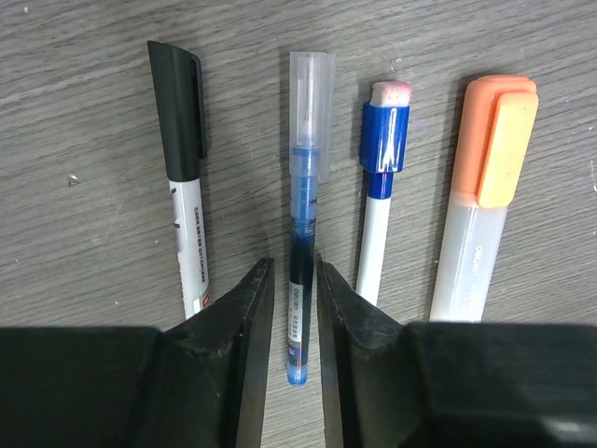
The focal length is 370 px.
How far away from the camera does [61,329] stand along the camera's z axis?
0.116 feet

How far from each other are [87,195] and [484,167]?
14.0 cm

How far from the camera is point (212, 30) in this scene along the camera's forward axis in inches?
4.41

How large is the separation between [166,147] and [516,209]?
0.144 m

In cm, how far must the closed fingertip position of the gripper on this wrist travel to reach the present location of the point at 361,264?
2.8

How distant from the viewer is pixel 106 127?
0.391 feet

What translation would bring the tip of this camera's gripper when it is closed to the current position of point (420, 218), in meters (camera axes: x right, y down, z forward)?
(0.053, -0.020, 0.002)

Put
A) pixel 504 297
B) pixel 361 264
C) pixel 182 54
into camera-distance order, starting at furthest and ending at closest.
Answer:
pixel 504 297, pixel 361 264, pixel 182 54

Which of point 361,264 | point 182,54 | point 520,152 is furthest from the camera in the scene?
point 361,264

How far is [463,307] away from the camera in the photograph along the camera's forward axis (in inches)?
6.23

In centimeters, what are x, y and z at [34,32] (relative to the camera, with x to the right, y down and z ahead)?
(-7.7, -5.6, 10.6)

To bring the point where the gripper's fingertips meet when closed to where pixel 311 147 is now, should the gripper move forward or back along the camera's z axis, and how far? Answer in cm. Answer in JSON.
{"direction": "back", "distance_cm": 2.5}

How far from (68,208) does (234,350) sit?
0.326 feet

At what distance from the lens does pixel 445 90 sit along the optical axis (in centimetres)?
13.1

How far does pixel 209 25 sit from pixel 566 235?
0.573 ft

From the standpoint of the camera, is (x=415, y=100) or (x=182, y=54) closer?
(x=182, y=54)

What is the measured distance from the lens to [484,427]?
30mm

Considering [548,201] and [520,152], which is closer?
[520,152]

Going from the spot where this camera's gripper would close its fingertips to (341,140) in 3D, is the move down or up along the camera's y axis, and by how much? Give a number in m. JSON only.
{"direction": "up", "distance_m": 0.048}

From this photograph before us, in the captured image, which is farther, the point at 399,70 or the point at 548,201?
the point at 548,201

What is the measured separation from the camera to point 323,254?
152mm

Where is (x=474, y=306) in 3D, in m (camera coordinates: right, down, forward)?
(0.077, 0.035, 0.159)

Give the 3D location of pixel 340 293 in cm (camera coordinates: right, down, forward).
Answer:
(1.2, 1.9, 10.4)

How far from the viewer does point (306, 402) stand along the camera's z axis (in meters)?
0.188

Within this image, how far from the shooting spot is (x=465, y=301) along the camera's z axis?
0.157m

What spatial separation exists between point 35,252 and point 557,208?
0.214 metres

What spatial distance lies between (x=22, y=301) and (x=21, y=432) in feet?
0.461
